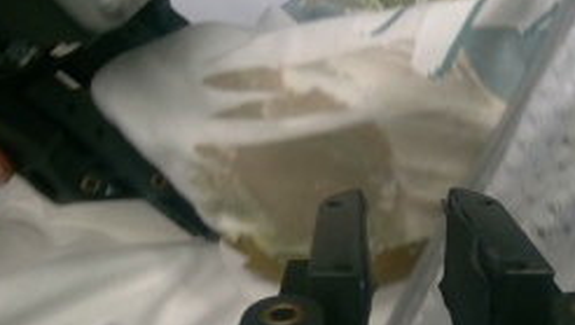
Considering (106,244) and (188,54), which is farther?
(106,244)

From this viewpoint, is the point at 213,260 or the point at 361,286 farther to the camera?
the point at 213,260

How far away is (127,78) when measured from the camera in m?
0.166

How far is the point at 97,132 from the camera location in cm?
16.8

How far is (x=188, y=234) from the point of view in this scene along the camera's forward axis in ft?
0.662

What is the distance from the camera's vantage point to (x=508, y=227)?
83mm

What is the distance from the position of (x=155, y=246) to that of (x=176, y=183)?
0.166 ft

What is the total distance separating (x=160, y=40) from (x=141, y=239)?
0.077 metres

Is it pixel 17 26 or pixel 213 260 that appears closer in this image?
pixel 17 26

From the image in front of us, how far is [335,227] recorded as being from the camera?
90mm

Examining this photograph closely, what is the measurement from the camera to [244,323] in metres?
0.067

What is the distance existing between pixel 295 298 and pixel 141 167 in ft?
0.373

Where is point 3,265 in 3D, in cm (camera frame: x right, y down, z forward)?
(-10.5, 3.9, 20.5)

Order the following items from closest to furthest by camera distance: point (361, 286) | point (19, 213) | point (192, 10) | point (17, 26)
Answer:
1. point (361, 286)
2. point (17, 26)
3. point (19, 213)
4. point (192, 10)

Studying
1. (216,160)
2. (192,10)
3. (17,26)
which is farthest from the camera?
(192,10)

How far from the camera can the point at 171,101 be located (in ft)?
0.526

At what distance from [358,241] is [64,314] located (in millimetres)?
159

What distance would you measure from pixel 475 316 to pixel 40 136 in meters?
0.128

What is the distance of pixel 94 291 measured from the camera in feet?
0.666

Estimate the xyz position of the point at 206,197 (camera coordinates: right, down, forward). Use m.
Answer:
(-0.024, 0.011, 0.159)

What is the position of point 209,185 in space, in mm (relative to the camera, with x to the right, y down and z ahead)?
(-23, 7, 157)

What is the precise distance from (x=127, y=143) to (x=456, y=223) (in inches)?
4.54

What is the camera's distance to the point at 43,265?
20.3 cm
